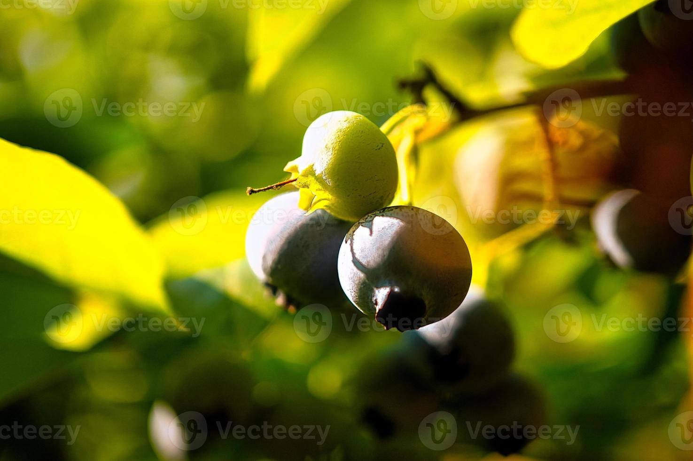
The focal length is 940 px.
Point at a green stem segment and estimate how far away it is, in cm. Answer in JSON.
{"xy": [270, 186], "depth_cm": 10.6}
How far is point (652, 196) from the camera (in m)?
0.128
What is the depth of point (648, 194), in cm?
12.8
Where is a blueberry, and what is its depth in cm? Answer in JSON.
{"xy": [405, 267], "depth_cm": 9.7}
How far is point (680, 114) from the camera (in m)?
0.120
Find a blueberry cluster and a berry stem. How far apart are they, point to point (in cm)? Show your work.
Blueberry cluster: at (362, 250), depth ≈ 9.8 cm
Berry stem: at (525, 99), depth ≈ 12.3 cm
Difference in the image plane ≈ 2.9 cm
Depth difference = 12.3 − 9.8 = 2.5 cm
Straight-line distance = √(difference in the image plane² + depth difference²) = √(2.9² + 2.5²) = 3.8 cm
